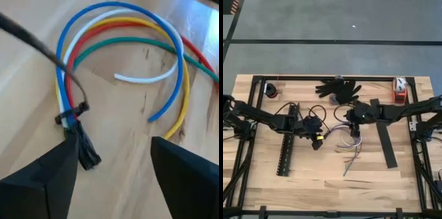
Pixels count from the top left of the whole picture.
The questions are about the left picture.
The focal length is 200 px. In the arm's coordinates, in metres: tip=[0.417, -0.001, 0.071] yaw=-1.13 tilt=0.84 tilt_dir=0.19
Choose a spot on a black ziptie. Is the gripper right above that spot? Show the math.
Black ziptie: at (82, 107)
Where the gripper would land: (88, 162)
Gap right in the picture ~ -0.006 m
Gap up in the picture ~ 0.046 m
Picture right, in the arm's axes = (cos(yaw), sin(yaw)) = (cos(-1.13), sin(-1.13)) = (0.427, -0.904)
Picture up, in the arm's axes = (-sin(yaw), cos(yaw)) = (0.904, 0.427)
Move = gap right * picture right + gap up * picture up = -0.006 * (0.427, -0.904) + 0.046 * (0.904, 0.427) = (0.039, 0.025) m
Target = tip + move = (0.417, -0.001) + (0.039, 0.025) = (0.456, 0.024) m
Length of the move = sqrt(0.039**2 + 0.025**2) = 0.046 m
Lined up (within 0.02 m)? 0.046 >= 0.02, so no
